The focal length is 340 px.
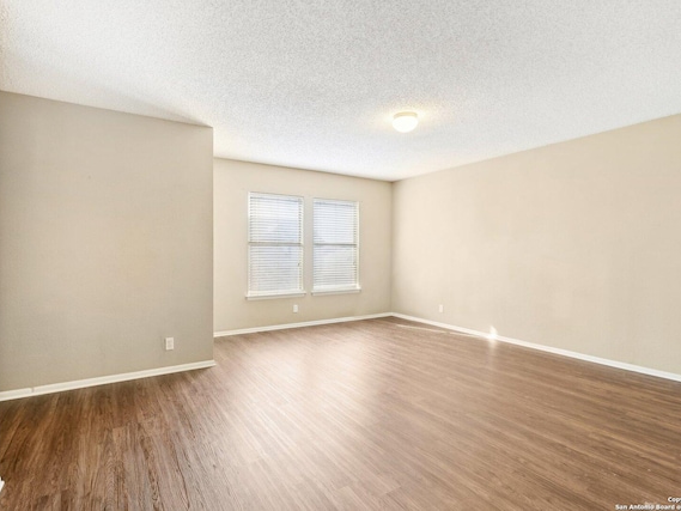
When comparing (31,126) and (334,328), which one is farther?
(334,328)

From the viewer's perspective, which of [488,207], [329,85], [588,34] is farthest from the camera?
[488,207]

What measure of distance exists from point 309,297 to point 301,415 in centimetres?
339

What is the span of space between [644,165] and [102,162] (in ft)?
18.9

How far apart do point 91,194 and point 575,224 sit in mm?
5528

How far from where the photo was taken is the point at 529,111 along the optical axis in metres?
3.52

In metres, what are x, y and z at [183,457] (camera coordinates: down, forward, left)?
(1.27, 2.13, 0.99)

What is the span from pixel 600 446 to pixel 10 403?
4.58 m

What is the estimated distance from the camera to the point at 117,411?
2.75 m

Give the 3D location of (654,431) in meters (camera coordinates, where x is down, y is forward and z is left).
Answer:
(1.27, 2.49, -2.26)

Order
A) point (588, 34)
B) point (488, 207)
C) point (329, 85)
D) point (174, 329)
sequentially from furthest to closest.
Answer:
point (488, 207)
point (174, 329)
point (329, 85)
point (588, 34)

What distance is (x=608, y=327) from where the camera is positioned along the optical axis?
13.3ft

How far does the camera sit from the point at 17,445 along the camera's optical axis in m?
2.23

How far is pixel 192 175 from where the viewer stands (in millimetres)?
3832

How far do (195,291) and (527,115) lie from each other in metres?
4.08

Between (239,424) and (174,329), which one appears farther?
(174,329)

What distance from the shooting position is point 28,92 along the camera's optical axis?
3.05 meters

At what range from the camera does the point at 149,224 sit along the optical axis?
11.8ft

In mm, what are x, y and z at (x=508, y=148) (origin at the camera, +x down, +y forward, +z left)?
(-1487, 4802, -2336)

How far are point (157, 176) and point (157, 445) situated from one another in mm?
2645

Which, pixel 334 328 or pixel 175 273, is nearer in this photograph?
pixel 175 273

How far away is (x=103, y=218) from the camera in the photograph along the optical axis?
338 centimetres

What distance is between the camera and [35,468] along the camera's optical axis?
2.00 meters
